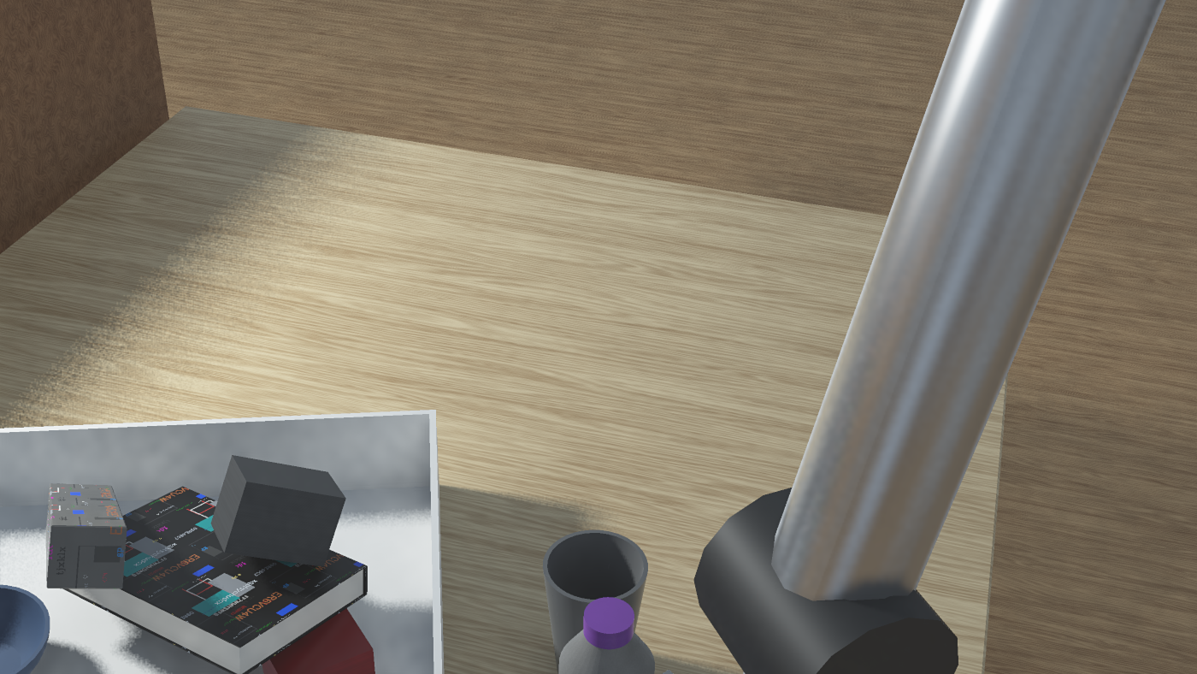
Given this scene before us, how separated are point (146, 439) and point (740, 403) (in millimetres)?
494

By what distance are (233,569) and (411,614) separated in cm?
13.1

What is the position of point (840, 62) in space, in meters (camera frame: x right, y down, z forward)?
(0.583, -0.659, 3.436)

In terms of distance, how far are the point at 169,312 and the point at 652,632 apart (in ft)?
1.951

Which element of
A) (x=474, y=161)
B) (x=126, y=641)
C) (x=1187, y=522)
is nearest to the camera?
(x=126, y=641)

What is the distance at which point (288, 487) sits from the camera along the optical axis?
0.955 m

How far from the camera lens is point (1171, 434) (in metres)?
2.250

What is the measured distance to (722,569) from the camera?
77.3 cm

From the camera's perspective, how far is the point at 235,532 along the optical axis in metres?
0.946

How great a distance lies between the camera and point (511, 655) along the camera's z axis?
0.995m

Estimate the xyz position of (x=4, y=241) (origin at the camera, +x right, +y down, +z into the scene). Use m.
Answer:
(-0.613, -0.098, 1.475)

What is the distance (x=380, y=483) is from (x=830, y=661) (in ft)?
1.698

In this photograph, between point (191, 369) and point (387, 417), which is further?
point (191, 369)

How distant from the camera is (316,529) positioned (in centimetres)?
97.1

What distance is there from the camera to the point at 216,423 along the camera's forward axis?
1082 millimetres

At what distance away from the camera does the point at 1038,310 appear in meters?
2.541

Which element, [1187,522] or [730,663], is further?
[1187,522]
